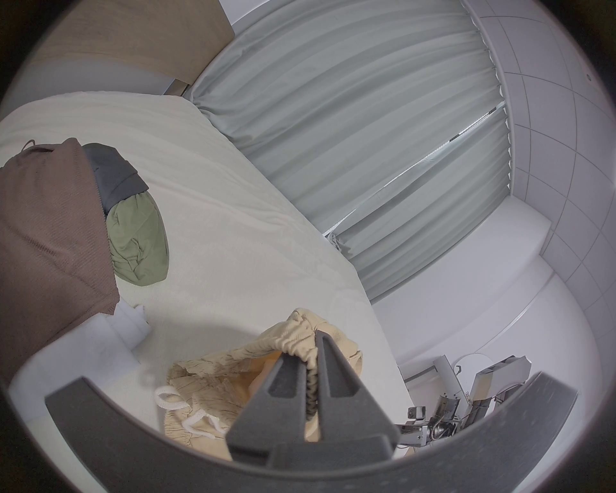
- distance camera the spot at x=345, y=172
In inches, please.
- Roughly 43.9 inches from the viewpoint.
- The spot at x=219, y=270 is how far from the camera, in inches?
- 12.1 inches, roughly.
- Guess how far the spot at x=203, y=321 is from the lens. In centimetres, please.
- Depth: 22.0 centimetres.
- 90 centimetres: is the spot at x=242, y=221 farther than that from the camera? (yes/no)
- No
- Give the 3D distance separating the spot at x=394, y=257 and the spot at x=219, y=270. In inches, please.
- 69.8 inches
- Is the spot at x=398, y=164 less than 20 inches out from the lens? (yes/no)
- No
